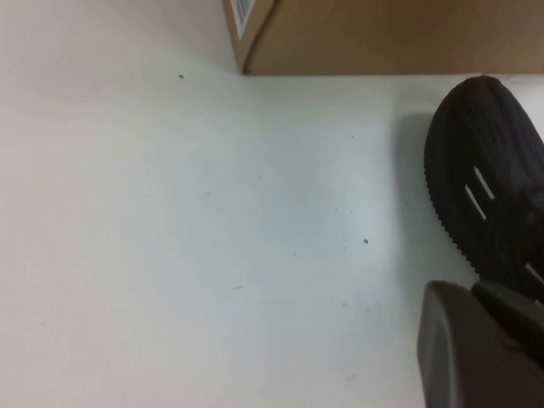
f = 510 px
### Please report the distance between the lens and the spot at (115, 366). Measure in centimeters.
26.2 centimeters

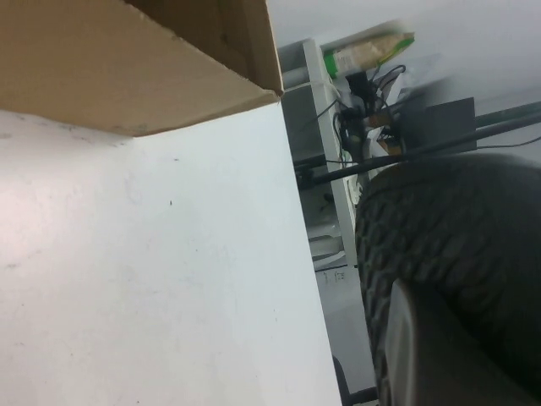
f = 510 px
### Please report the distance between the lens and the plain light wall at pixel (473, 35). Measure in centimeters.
152.0 centimeters

